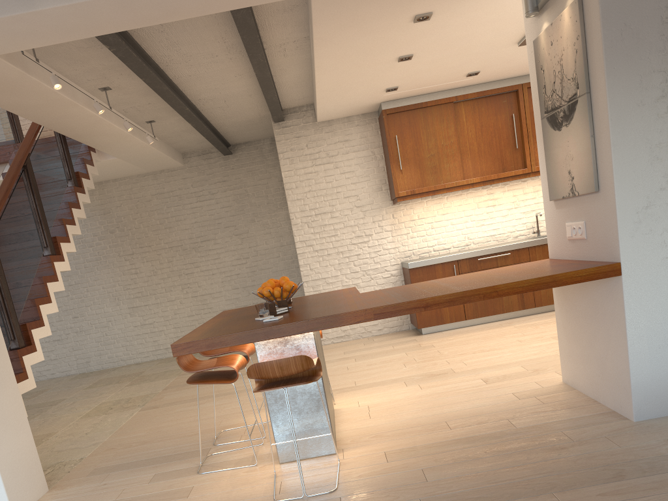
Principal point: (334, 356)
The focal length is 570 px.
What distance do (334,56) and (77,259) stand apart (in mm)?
5873

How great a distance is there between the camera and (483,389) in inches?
174

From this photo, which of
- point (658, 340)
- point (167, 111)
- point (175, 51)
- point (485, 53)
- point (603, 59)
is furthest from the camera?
point (167, 111)

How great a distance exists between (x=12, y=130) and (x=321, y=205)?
13.0 ft

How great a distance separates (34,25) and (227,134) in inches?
197

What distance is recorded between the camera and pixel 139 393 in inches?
266

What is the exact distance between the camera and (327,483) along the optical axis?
3199 mm

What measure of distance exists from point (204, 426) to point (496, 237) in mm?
4686

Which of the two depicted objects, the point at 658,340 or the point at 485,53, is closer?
the point at 658,340

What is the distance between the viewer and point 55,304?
543cm

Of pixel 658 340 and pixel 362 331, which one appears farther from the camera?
pixel 362 331

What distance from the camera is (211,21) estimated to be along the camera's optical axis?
4192mm

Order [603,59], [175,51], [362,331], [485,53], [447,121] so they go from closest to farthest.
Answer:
[603,59] < [175,51] < [485,53] < [447,121] < [362,331]

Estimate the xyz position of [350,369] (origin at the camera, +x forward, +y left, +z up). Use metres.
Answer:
(5.94, -0.17, -0.14)

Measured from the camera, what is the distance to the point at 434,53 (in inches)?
205

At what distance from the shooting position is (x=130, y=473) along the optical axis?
3.96m

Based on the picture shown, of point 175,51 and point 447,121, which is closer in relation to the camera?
point 175,51

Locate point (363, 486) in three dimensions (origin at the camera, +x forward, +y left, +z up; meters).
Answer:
(3.07, -0.16, -0.70)

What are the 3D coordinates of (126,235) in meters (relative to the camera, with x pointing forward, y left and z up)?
(8.86, 3.24, 1.89)

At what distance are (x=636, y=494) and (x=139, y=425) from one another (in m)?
4.16

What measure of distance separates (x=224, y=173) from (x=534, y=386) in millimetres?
6270

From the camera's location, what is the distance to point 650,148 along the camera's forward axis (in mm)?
2976

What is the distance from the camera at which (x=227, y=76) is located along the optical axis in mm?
5488
